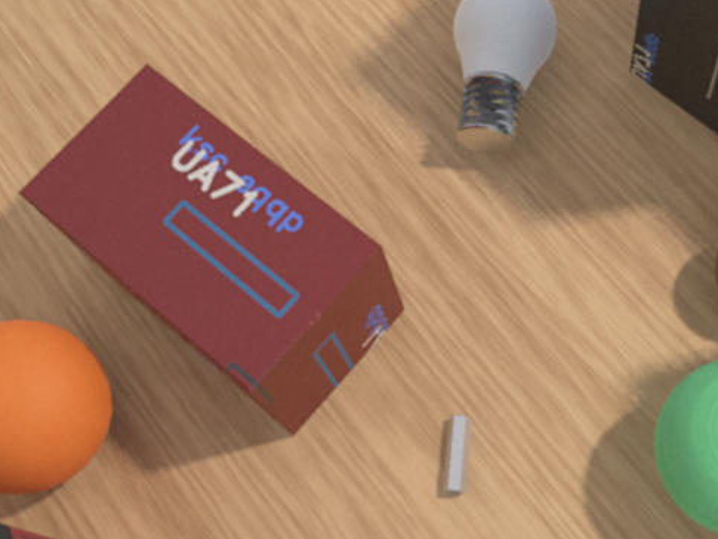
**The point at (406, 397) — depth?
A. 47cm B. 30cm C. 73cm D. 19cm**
A.

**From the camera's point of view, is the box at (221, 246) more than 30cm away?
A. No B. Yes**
B.

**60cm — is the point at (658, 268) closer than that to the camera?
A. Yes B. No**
A.

